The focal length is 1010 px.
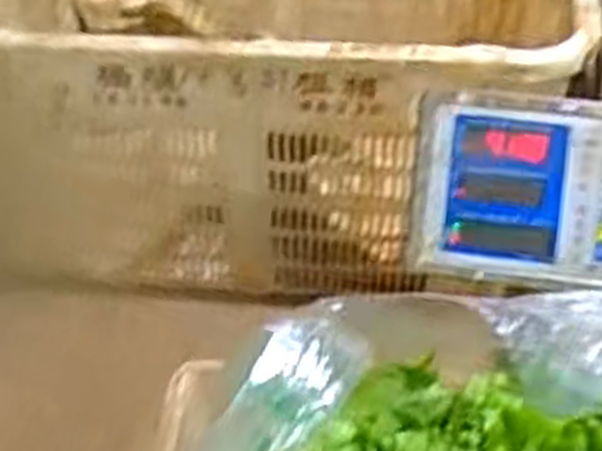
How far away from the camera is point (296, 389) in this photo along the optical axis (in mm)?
413

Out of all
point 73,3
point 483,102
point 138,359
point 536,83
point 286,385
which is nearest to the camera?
point 286,385

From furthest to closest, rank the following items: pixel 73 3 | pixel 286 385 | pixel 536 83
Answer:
pixel 73 3
pixel 536 83
pixel 286 385

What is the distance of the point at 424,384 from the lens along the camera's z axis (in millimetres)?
720

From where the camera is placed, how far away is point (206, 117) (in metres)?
1.002

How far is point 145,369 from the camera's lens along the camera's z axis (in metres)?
1.084

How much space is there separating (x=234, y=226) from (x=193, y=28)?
413 mm

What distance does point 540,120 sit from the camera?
2.552 ft

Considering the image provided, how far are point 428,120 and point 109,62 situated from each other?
0.345 m

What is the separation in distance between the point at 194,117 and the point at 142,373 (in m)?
0.282

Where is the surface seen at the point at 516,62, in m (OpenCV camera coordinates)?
(0.194, -0.147, 0.907)

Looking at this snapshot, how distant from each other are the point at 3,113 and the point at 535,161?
1.863 feet

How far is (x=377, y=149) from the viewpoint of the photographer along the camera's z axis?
3.353 ft

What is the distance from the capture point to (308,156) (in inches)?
40.82

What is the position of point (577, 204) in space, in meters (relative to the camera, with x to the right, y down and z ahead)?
(0.216, -0.017, 0.788)

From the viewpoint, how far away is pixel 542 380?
1.884 feet

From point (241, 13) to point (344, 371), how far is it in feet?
3.371

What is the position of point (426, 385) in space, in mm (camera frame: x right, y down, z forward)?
(89, 113, 719)

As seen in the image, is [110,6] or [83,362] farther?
[110,6]

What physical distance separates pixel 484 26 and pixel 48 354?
0.704 metres

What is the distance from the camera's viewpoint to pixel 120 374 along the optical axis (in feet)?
3.534

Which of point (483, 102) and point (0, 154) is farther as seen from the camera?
point (0, 154)
